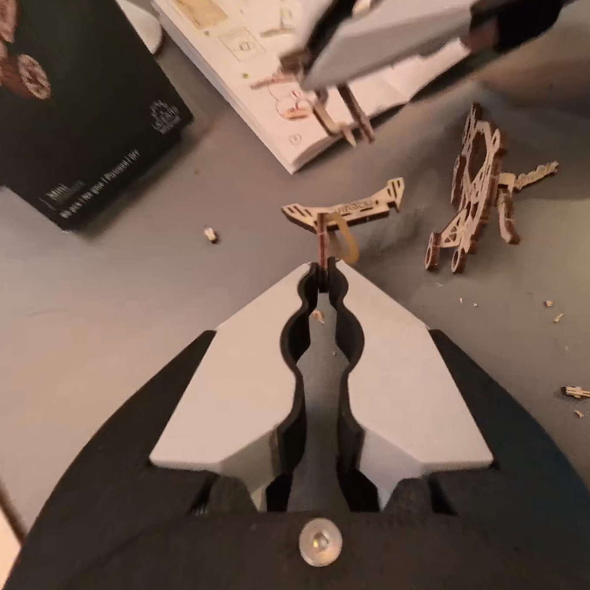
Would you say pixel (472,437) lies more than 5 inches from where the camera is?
No
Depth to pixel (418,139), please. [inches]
7.9 inches
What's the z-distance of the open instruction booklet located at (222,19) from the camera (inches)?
9.1 inches
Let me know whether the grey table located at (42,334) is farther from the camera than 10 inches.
No
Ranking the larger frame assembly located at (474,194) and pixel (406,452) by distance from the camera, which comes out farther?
The larger frame assembly located at (474,194)
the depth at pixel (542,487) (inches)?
2.2 inches
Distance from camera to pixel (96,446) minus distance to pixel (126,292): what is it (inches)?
-4.6 inches
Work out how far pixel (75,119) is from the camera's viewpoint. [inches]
6.8 inches
